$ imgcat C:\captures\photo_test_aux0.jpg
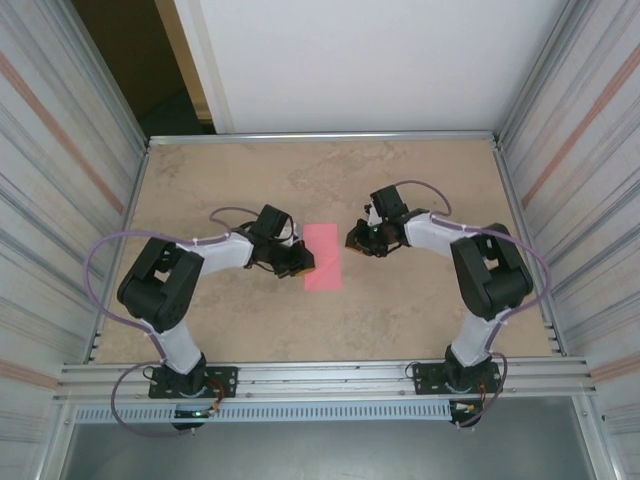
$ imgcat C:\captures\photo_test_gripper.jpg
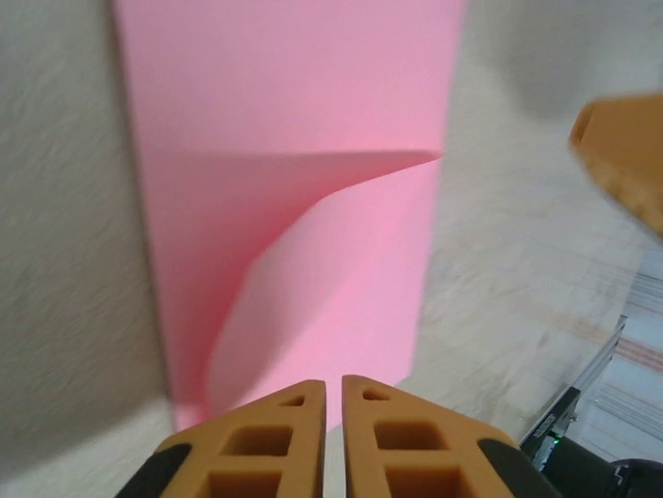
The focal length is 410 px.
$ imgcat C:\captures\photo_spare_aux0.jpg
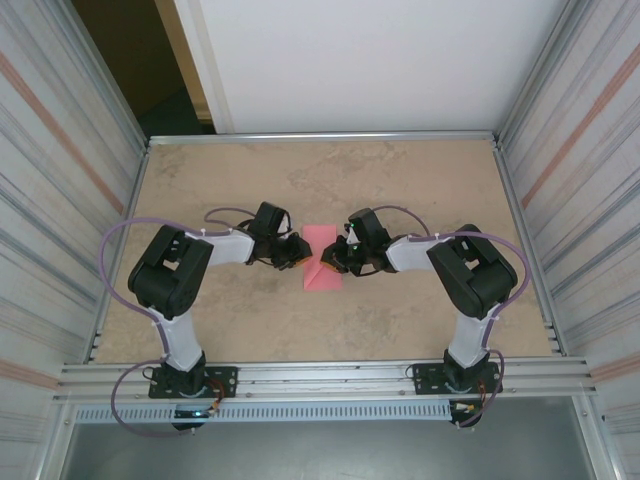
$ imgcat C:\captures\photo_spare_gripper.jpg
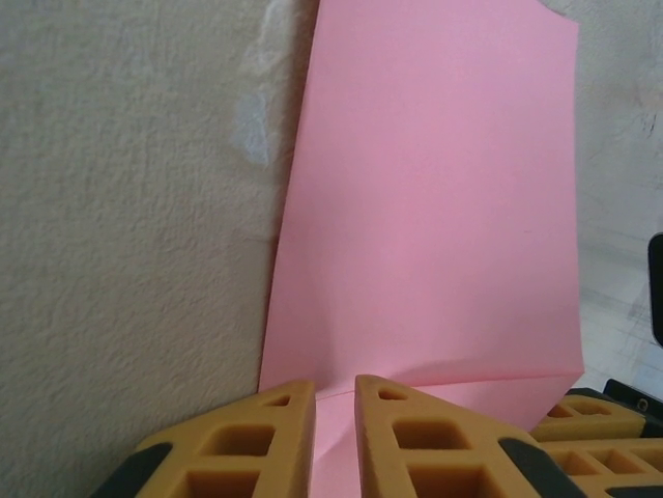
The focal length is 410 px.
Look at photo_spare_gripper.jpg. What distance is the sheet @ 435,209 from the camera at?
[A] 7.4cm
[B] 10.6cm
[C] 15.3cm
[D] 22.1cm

B

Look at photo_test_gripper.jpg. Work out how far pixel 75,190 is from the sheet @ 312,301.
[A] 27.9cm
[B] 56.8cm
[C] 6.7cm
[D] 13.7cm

C

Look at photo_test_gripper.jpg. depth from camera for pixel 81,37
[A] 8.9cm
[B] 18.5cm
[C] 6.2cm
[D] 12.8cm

C

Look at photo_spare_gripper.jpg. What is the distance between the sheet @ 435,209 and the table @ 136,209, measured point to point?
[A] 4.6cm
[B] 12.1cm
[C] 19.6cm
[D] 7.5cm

D

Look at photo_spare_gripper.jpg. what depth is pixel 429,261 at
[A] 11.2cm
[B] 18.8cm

A

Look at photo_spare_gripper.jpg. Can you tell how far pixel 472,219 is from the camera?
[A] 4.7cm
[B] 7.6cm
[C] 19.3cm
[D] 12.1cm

D

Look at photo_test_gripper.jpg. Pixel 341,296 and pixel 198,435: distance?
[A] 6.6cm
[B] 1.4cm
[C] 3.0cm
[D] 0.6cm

A

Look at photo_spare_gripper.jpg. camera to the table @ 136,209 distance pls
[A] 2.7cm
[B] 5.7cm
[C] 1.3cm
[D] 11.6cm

B

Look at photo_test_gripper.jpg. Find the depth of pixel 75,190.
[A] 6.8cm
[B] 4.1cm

A

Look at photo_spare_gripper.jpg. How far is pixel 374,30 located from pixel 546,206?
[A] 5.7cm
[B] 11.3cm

B

